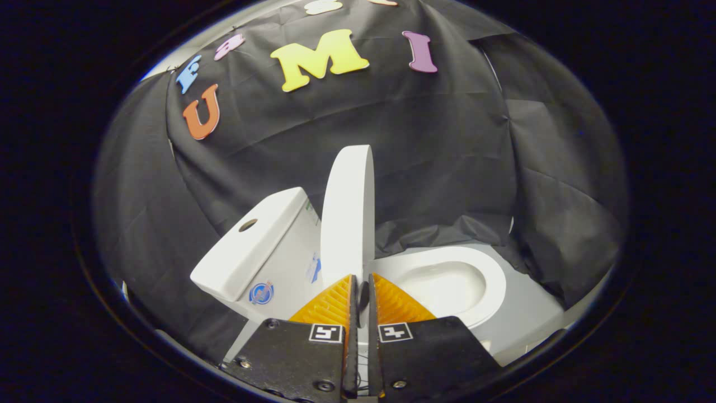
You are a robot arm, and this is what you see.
- Report the depth value at the spot at pixel (489, 313).
- Roughly 299 mm
- Looking at this photo, would you say the white toilet seat at (495, 285) is nearer to the camera than the small round blue sticker at (261, 293)? (Y/N)
- N
- Between the white toilet tank at (251, 252) and the spot at pixel (243, 227), how much farther out is the latter?
- Roughly 104 mm
- how much deeper in the frame is the open bowl at (442, 285) than the spot at pixel (329, 331)
- Roughly 444 mm
- What depth would a depth sensor at the camera report for the spot at pixel (472, 279)?
- Roughly 459 mm
- Estimate depth: the spot at pixel (277, 256).
- Roughly 297 mm
- Could you check which is nearer to the camera, the spot at pixel (417, 131) or the spot at pixel (376, 70)?
- The spot at pixel (376, 70)
